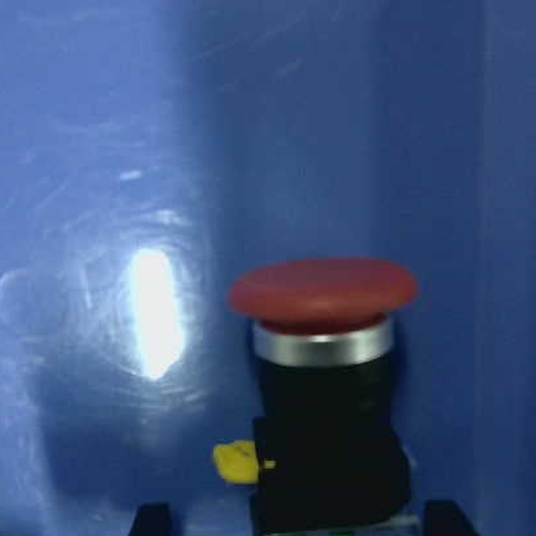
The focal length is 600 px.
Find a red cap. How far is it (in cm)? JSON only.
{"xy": [324, 295], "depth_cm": 11.6}
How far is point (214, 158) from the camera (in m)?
0.139
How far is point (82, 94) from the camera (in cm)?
13.6
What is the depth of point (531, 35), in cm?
13.0
